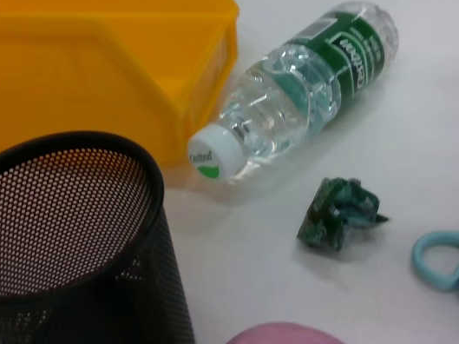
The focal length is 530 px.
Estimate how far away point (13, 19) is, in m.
0.29
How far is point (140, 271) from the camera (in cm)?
17.5
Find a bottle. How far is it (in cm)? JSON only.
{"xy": [300, 101], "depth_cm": 31.9}
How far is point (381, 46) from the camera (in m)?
0.36
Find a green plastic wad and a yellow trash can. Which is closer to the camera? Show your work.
Green plastic wad: pixel (337, 211), depth ≈ 26.6 cm
Yellow trash can: pixel (67, 57), depth ≈ 29.9 cm
Compare the depths: 26.6 < 29.9
Closer: green plastic wad
